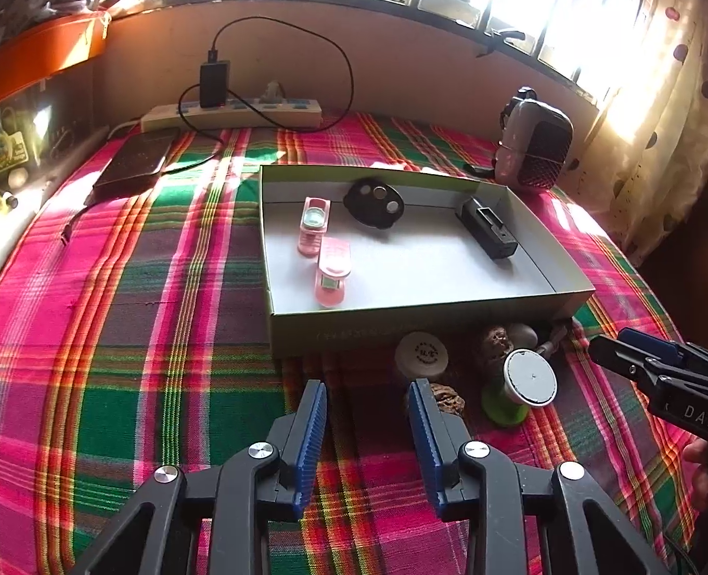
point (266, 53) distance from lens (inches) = 15.6
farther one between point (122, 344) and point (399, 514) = point (122, 344)
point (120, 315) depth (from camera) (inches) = 6.0
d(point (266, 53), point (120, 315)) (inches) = 18.0
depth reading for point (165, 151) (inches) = 10.7
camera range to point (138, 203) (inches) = 8.9
